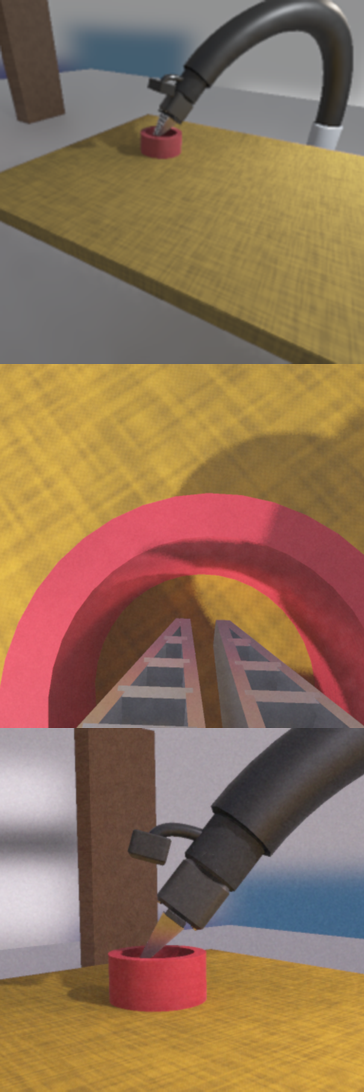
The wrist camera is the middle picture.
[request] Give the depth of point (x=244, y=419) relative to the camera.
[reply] 15.9 cm
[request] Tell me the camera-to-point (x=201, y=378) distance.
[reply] 16.5 cm
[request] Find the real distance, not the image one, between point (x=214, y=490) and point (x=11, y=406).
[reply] 9.6 cm
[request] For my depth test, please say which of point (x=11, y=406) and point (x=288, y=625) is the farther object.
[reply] point (x=11, y=406)
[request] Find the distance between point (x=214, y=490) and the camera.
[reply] 15.0 cm
